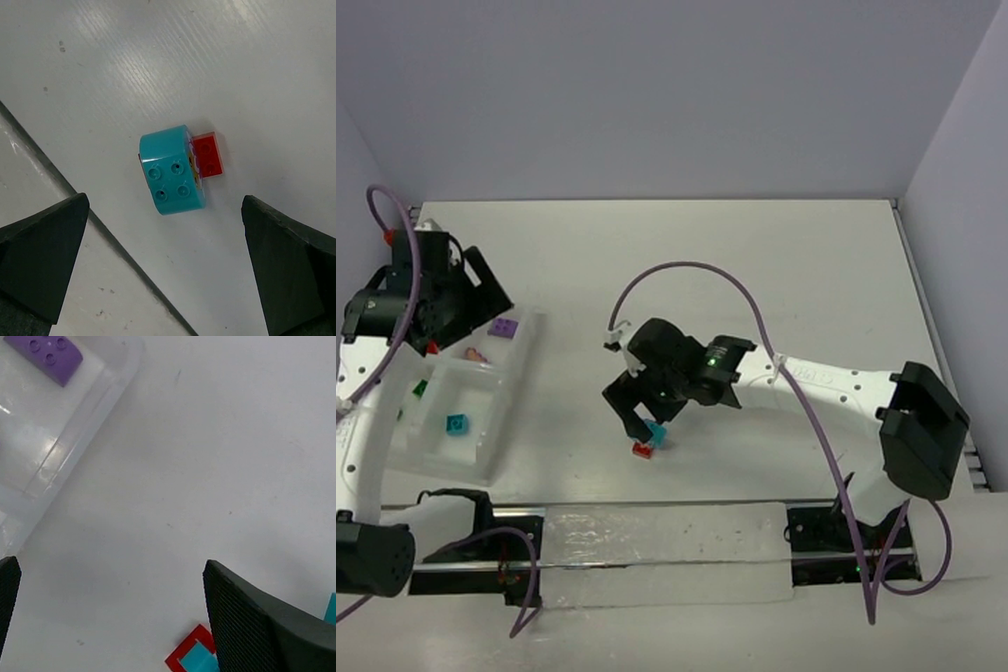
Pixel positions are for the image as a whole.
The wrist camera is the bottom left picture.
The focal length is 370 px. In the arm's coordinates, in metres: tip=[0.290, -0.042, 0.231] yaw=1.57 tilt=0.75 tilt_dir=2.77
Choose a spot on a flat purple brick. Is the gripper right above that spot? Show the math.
Flat purple brick: pixel (43, 347)
Where the gripper would land: (45, 495)
Offset right in the picture ≈ -0.001 m
Offset up in the picture ≈ 0.126 m
Picture right, in the arm's axes = (cos(yaw), sin(yaw)) = (cos(1.57), sin(1.57)) = (0.001, 1.000)
Picture up, in the arm's axes = (-sin(yaw), cos(yaw)) = (-1.000, 0.001)
Move = offset right × picture right + offset up × picture up = -0.001 × (0.001, 1.000) + 0.126 × (-1.000, 0.001) = (-0.126, -0.001) m
Target = tip + move = (0.290, -0.042) + (-0.126, -0.001) = (0.164, -0.043) m
Length of the move = √((-0.126)² + (-0.001)²) = 0.126 m
Lined up (within 0.02 m)? 0.126 ≥ 0.02, so no
